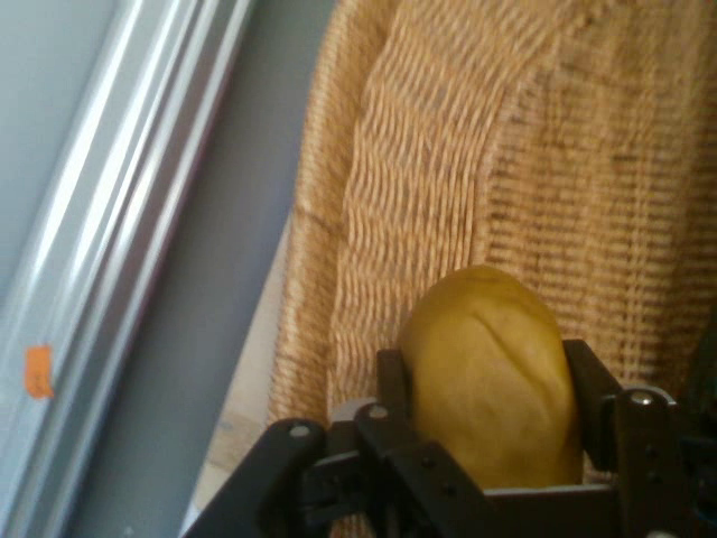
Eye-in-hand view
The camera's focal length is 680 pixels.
* **the yellow-brown potato located at (x=493, y=370)–point (x=511, y=81) distance (cm):** 15.1
* **lens-to-yellow-brown potato located at (x=493, y=370) distance (cm):** 16.1
* **point (x=511, y=81) range from camera (cm):** 27.1
* **point (x=332, y=503) or point (x=691, y=67) farther away:** point (x=691, y=67)
